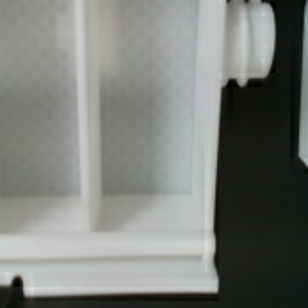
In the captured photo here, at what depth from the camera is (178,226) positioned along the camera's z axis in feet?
0.518

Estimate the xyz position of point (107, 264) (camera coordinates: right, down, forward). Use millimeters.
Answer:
(-21, 29, 130)

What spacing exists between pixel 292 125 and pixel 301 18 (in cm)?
3.6

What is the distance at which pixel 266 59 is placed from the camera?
133 millimetres

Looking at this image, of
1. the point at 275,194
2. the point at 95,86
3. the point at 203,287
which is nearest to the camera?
the point at 203,287

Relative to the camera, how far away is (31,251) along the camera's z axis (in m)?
0.127

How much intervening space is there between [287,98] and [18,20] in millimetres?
161

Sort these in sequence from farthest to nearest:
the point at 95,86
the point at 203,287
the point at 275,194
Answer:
the point at 275,194 → the point at 95,86 → the point at 203,287

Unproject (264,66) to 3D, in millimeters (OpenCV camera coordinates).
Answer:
(52, -23, 134)

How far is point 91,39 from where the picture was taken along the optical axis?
14.4 cm

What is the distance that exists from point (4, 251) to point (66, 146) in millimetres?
55

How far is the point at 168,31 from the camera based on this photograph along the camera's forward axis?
16.4 cm

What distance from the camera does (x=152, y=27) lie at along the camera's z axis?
163mm

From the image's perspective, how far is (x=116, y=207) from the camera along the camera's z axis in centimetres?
17.3

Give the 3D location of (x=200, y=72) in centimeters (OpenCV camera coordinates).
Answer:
(2.6, -2.6, 15.6)

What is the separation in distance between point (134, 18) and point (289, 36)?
92 mm

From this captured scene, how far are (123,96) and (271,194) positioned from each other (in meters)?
0.103

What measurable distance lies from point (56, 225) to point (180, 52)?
91 mm

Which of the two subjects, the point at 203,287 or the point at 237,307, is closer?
the point at 203,287

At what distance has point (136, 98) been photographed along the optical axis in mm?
170

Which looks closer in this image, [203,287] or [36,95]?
[203,287]

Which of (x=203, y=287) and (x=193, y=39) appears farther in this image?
(x=193, y=39)

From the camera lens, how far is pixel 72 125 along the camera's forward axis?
6.71 inches
